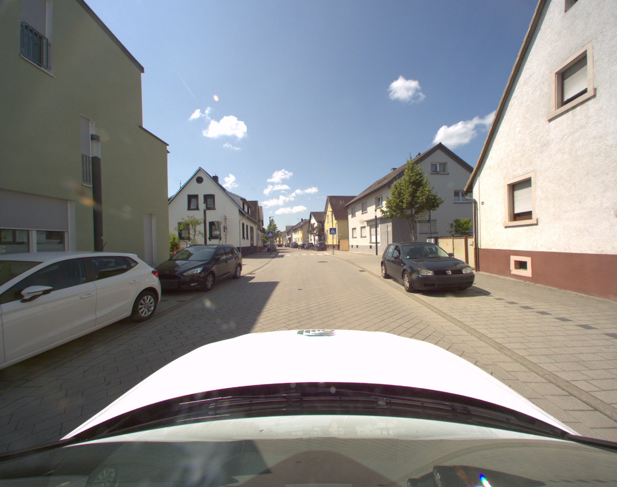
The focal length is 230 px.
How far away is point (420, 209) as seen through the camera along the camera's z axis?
48.4ft

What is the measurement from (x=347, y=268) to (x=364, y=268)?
0.88 metres

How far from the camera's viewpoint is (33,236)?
6484 millimetres

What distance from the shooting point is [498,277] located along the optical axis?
806 centimetres

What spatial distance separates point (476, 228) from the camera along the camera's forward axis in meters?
9.60

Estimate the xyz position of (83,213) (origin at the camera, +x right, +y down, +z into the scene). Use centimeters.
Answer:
(-762, -93, 768)

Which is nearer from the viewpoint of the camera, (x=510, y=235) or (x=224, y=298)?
(x=224, y=298)

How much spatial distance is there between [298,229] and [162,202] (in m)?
67.2

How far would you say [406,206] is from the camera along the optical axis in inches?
568

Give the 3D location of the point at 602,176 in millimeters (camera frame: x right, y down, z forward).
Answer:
(6544, -1473, 5209)

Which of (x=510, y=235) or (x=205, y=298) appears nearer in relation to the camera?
(x=205, y=298)

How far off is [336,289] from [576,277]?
6.08m

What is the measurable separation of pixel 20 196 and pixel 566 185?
1444 cm

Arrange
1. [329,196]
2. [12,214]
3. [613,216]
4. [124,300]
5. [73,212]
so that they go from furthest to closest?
[329,196] → [73,212] → [12,214] → [613,216] → [124,300]

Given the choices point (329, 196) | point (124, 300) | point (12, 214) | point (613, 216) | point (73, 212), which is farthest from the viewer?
point (329, 196)

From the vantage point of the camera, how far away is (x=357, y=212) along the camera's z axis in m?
30.5

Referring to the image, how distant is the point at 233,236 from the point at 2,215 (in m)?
18.3

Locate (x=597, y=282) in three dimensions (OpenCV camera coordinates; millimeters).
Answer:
(6597, 922, 5350)

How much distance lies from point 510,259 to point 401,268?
13.3 feet

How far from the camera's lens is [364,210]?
28.8 meters

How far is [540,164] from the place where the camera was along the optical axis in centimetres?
673

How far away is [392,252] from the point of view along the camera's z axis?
8.49 meters

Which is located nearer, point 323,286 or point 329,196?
point 323,286
